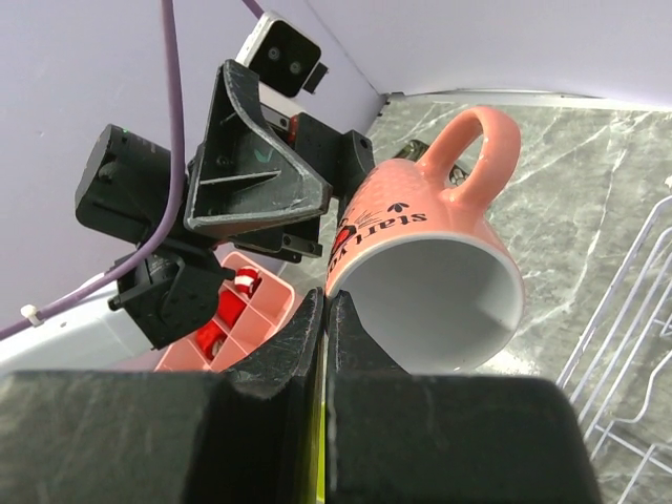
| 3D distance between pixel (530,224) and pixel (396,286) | 16.2 in |
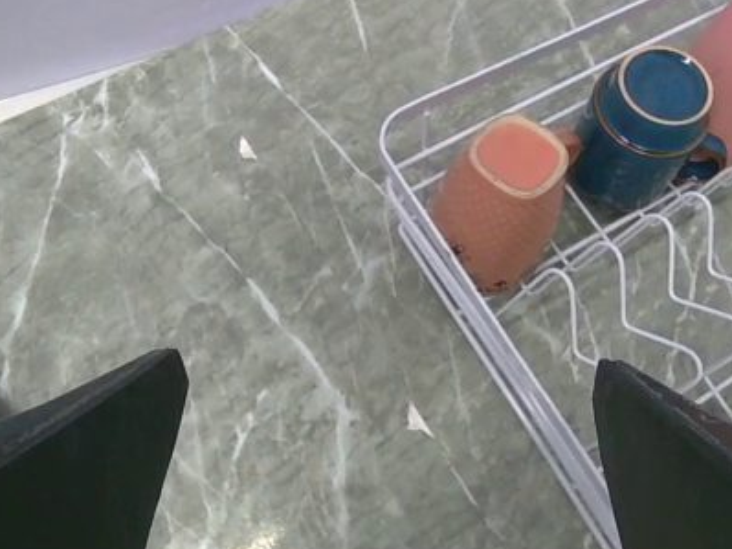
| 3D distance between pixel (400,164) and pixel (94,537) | 13.8 in |
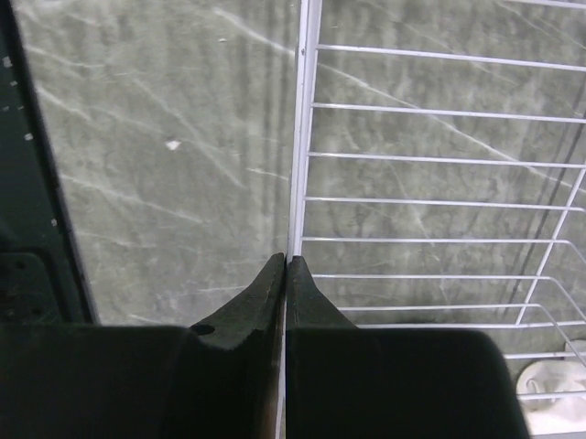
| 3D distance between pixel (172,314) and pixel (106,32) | 8.0 in |
